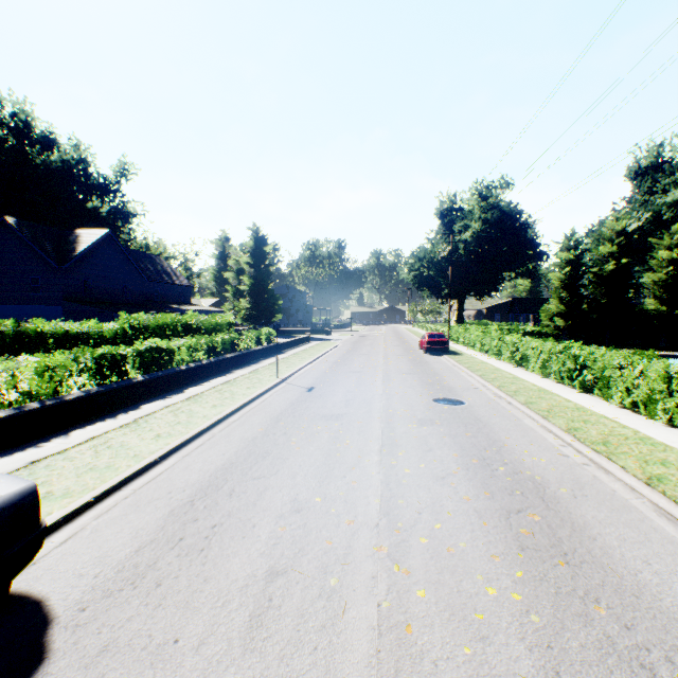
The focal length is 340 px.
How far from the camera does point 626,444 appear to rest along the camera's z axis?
25.2ft

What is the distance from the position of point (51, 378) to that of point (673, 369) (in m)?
16.2

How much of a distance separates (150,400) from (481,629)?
1085 centimetres

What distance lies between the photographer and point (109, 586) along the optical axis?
12.1 ft

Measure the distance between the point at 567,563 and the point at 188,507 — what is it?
5.17m

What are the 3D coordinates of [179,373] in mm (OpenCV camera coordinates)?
(-6217, 1343, 13219)

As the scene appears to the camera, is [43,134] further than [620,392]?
Yes

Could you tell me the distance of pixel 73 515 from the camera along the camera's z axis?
4898 mm

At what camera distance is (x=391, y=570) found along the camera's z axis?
12.9 feet

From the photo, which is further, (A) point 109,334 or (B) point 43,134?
(B) point 43,134

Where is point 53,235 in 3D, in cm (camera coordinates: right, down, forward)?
(-2750, -995, 3266)

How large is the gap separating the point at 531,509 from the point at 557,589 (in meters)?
1.66

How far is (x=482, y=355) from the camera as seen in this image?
25.2 metres

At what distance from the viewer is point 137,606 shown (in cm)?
342

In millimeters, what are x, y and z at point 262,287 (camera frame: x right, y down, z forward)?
(-10995, -7356, 48531)

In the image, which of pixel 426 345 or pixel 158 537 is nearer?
pixel 158 537

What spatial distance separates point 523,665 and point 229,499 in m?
4.18

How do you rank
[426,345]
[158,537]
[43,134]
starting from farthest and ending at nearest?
1. [43,134]
2. [426,345]
3. [158,537]

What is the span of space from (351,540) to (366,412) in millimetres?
5922

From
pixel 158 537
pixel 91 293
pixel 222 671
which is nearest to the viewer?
pixel 222 671

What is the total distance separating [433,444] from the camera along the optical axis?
7.82 m

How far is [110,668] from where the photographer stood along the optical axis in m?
2.82

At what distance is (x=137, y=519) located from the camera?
487 cm
